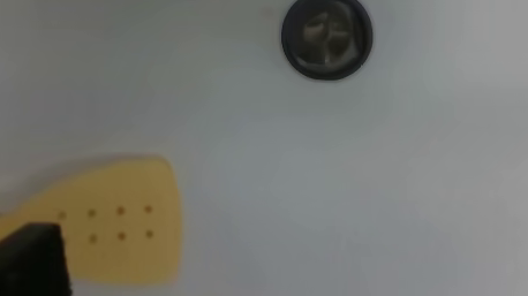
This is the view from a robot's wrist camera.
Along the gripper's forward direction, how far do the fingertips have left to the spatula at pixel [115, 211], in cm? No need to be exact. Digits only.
14
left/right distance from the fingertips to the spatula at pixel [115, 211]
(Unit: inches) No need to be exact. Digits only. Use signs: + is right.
-3
